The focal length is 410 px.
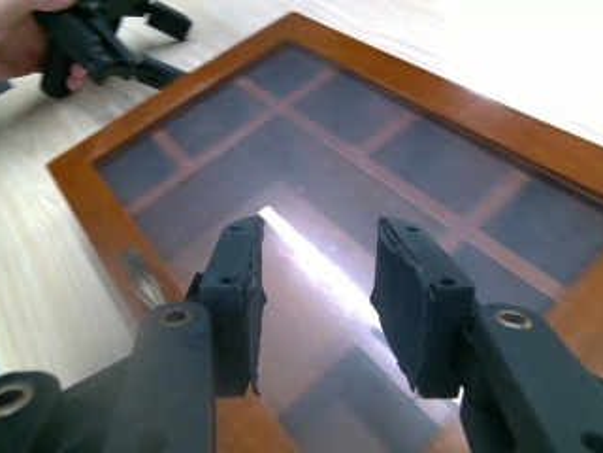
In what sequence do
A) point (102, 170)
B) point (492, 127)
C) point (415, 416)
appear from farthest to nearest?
point (102, 170) > point (492, 127) > point (415, 416)

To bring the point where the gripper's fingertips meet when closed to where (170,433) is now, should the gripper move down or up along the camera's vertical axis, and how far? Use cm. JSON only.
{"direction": "down", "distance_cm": 1.7}

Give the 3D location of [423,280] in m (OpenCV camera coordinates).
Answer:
(0.023, 0.010, 0.078)

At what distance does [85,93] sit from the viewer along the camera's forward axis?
388 millimetres

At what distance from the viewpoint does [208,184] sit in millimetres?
250

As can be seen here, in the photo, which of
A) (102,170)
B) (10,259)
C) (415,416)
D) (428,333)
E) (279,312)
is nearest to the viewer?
(428,333)

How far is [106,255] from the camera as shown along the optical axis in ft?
0.675

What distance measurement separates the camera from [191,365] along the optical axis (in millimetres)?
57

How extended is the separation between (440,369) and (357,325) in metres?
0.117

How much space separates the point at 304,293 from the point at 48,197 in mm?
232

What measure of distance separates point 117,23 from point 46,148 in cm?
13.3

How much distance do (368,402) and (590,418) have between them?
0.134 metres

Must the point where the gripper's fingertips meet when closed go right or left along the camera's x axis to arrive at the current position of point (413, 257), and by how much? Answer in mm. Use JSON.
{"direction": "right", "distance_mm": 18}

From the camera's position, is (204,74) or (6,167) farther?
(6,167)

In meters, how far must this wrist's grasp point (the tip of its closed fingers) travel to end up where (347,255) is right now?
0.106

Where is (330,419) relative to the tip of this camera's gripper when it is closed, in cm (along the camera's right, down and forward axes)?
(0.8, 7.4, 5.9)

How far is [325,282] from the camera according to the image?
0.210 metres

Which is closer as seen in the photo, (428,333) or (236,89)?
(428,333)

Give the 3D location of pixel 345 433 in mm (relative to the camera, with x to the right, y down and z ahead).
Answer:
(18, 84, 167)

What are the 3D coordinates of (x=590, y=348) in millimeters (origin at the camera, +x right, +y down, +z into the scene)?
(101, 43, 147)

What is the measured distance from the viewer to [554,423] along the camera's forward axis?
49mm

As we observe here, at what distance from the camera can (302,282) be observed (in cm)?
21.2

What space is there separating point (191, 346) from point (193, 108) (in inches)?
9.99

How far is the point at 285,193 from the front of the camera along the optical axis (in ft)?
0.795

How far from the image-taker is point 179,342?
61 mm

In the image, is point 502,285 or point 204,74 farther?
point 204,74
